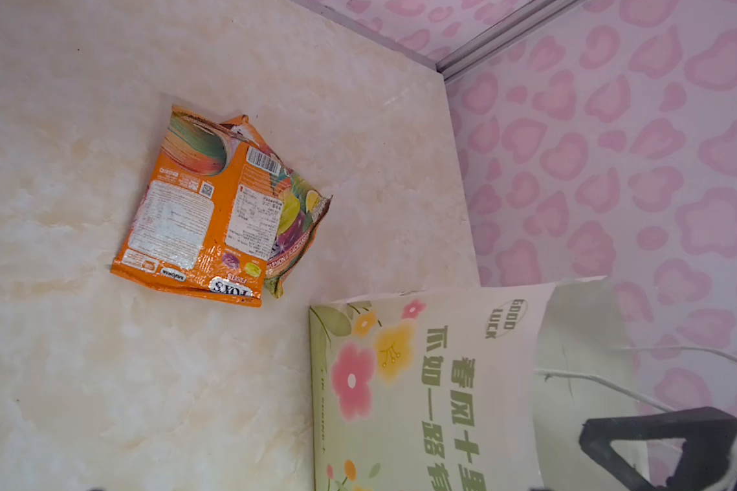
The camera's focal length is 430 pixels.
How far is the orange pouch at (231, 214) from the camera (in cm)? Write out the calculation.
Real size ≈ 16.8 cm
Edges: (150, 183), (309, 245)
Apparent size = sqrt((309 - 150)^2 + (245 - 183)^2) = 171 px
Depth = focal length * real size / apparent size = 430 * 16.8 / 171 = 42.2 cm
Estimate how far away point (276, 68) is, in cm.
53.7
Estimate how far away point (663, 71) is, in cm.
61.9
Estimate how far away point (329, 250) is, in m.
0.536
